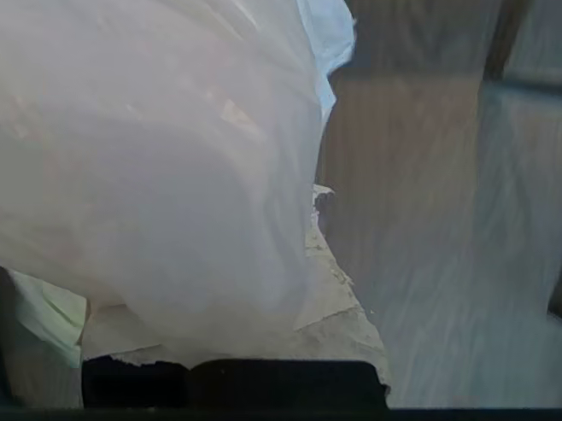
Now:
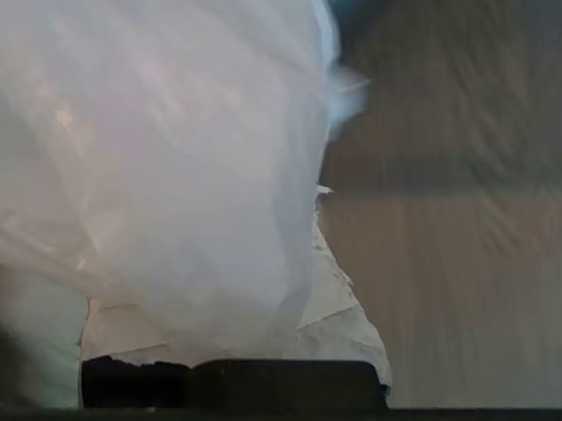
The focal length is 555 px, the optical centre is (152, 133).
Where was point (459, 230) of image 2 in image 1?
[373, 115]
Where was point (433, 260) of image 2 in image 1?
[345, 139]
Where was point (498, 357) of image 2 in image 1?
[382, 215]
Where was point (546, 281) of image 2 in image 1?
[435, 156]
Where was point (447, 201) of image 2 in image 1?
[367, 90]
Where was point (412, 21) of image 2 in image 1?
out of view
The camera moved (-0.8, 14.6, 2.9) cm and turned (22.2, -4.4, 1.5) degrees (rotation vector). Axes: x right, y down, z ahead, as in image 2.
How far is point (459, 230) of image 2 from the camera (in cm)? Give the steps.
In image 1: (373, 115)
Lens distortion: small
Without the rotation = (373, 115) rotated by (-22.2, 4.4, -1.5) degrees = (443, 335)
Shift in y = 335 − 230 = 105 px
Pixels from centre = 335 − 133 = 202 px
Depth = (focal length × move down − pixels from centre × move ahead) ÷ shift = (555 × 14.6 − 202 × 2.9) ÷ 105 = (8103 − 585.8) ÷ 105 = 7517.2 ÷ 105 = 71.6 cm
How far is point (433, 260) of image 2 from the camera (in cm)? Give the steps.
In image 1: (345, 139)
Lens distortion: small
Without the rotation = (345, 139) rotated by (-22.2, 4.4, -1.5) degrees = (417, 364)
Shift in y = 364 − 260 = 104 px
Pixels from centre = 364 − 133 = 231 px
Depth = (focal length × move down − pixels from centre × move ahead) ÷ shift = (555 × 14.6 − 231 × 2.9) ÷ 104 = (8103 − 669.9) ÷ 104 = 7433.1 ÷ 104 = 71.5 cm
